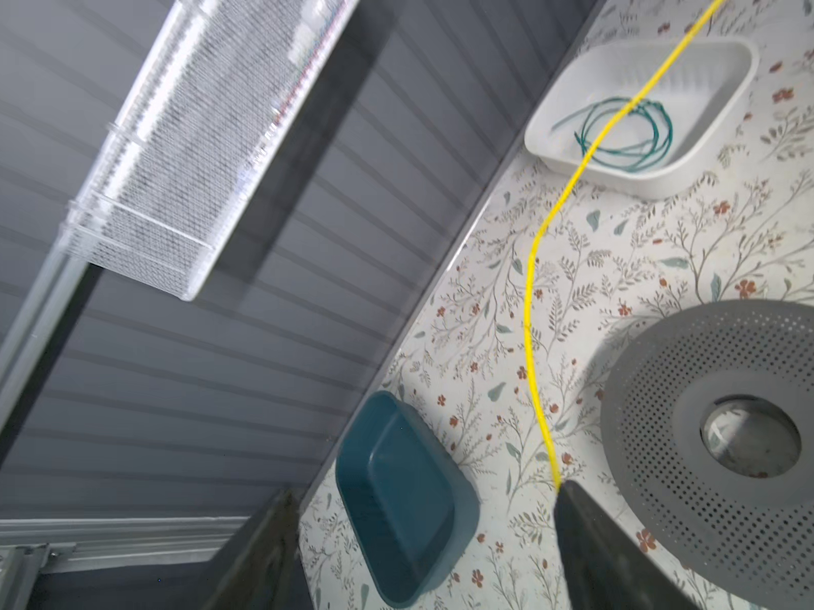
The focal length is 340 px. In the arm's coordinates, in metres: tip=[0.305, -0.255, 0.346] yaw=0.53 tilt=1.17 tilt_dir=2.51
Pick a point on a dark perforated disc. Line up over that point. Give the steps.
Dark perforated disc: at (804, 539)
Going straight down, the gripper lands at: (660, 515)
Offset right in the image ≈ 0.075 m
Offset up in the image ≈ -0.014 m
Image right, in the arm's axes = (cos(yaw), sin(yaw)) = (cos(0.53), sin(0.53)) = (0.863, 0.506)
Image up, in the arm's axes = (-sin(yaw), cos(yaw)) = (-0.506, 0.863)
Move = offset right * image right + offset up * image up = 0.075 * (0.863, 0.506) + (-0.014) * (-0.506, 0.863) = (0.072, 0.026) m
Goal = tip + move = (0.305, -0.255) + (0.072, 0.026) = (0.377, -0.229) m
Distance to move = sqrt(0.072^2 + 0.026^2) = 0.077 m
Already lined up (within 0.02 m)? 0.077 >= 0.02, so no
